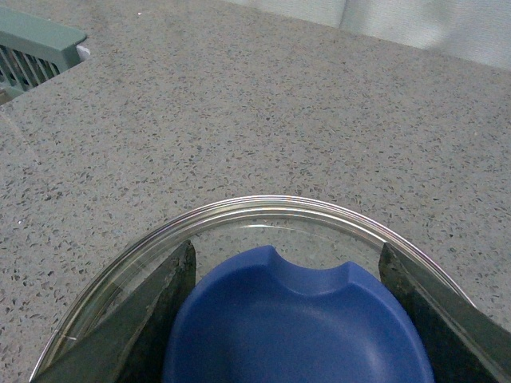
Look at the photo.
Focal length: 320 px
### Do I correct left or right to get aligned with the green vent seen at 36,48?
Left

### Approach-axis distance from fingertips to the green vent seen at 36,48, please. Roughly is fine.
0.22 metres

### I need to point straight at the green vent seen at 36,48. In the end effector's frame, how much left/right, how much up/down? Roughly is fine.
Left 0.20 metres, up 0.04 metres

